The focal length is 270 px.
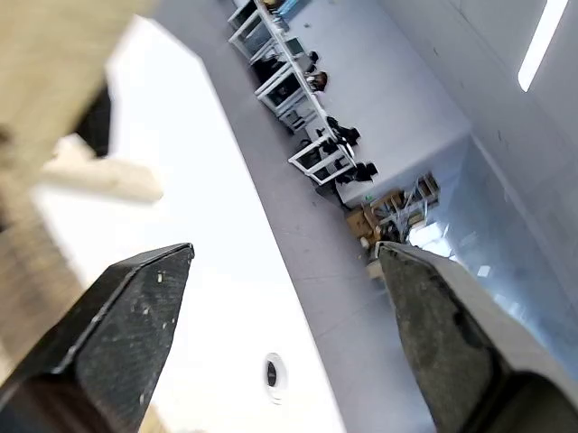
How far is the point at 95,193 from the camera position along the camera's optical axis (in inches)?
9.36

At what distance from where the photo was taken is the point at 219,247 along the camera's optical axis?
335 mm

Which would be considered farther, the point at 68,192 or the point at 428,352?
the point at 68,192

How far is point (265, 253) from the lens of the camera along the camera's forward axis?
1.369 ft

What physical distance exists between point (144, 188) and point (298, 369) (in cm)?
27.7

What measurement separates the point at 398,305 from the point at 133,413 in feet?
0.255

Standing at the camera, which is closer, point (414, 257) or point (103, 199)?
point (414, 257)

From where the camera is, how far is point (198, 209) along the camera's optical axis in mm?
339

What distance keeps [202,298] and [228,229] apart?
0.381 ft

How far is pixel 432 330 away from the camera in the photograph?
6.8 centimetres

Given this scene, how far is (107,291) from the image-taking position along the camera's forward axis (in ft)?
0.204

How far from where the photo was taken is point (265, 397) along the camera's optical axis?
284 millimetres

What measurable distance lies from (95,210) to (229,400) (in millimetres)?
202

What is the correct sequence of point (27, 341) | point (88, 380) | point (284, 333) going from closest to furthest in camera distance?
point (88, 380) < point (27, 341) < point (284, 333)

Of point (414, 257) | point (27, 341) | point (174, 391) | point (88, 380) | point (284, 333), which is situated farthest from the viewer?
point (284, 333)

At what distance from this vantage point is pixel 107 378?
58 mm

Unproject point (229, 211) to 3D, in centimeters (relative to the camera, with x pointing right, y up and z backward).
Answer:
(-7.9, 3.3, -39.3)

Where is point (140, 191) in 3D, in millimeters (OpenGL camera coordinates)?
(-142, 42, -270)

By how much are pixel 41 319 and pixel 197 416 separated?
133 millimetres

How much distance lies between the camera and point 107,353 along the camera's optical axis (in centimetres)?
5.8

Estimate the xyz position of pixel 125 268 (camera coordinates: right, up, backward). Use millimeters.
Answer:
(-40, -9, -69)

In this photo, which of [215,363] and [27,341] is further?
[215,363]

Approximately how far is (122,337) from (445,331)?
0.241 feet
